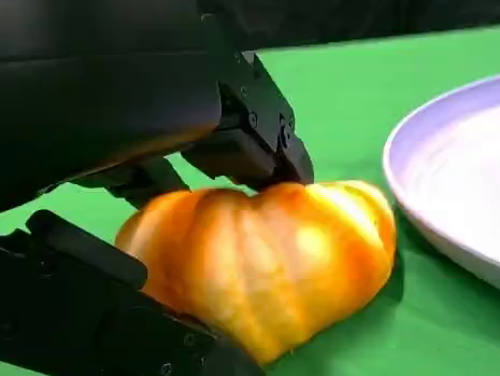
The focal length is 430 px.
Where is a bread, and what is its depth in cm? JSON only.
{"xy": [271, 260], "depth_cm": 12.4}
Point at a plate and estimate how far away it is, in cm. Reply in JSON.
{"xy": [493, 179], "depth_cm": 19.0}
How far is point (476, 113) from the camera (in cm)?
22.9
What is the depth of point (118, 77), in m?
0.068
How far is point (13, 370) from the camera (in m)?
0.165
